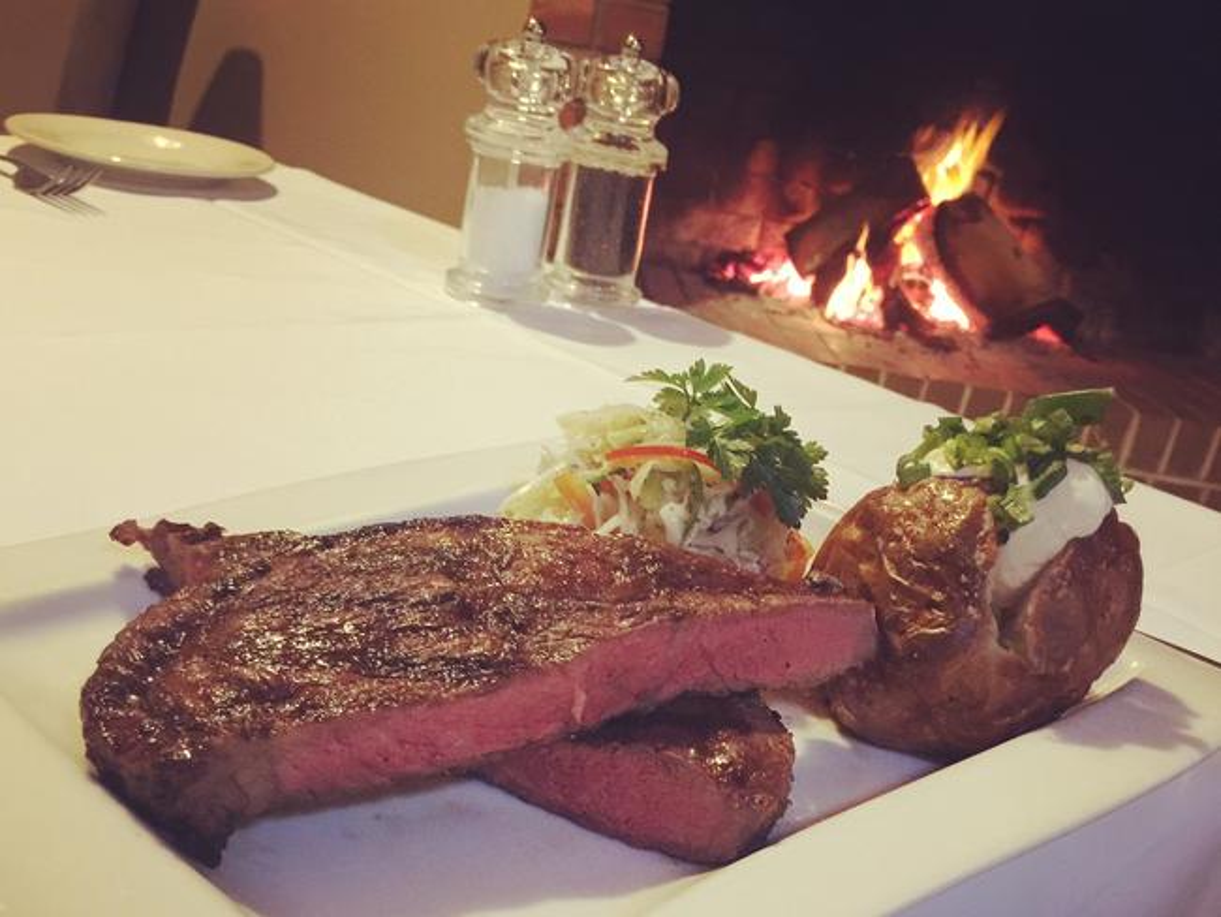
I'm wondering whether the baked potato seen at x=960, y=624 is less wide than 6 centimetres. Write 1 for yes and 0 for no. 0
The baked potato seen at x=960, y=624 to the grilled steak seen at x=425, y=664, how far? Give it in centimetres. approx. 14.4 centimetres
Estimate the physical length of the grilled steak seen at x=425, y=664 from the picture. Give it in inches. approx. 6.7 inches
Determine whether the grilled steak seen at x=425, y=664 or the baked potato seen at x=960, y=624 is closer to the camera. the grilled steak
